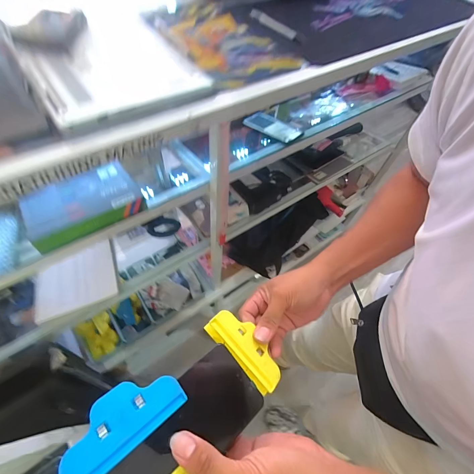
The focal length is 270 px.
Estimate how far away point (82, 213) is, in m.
0.47
